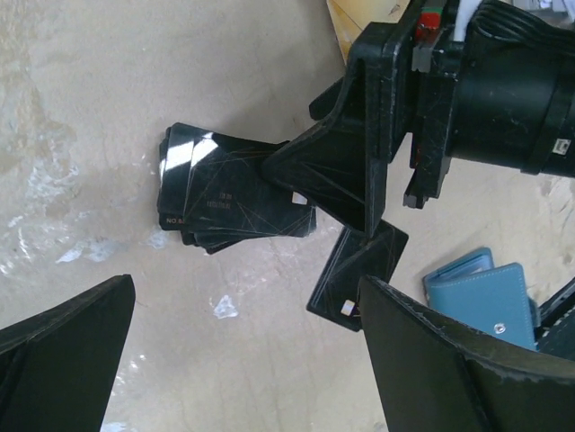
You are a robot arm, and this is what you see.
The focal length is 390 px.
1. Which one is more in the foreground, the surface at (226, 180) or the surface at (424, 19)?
The surface at (424, 19).
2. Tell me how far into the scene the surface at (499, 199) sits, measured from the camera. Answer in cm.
36.3 centimeters.
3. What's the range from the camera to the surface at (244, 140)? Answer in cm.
24.3 centimeters.
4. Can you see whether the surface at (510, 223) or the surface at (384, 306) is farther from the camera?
The surface at (510, 223).
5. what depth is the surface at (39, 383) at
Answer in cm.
8.1 centimeters.
